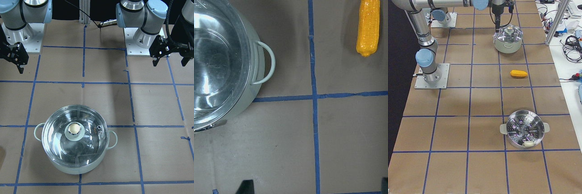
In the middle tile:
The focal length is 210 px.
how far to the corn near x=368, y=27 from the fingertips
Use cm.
Approximately 35.8cm.
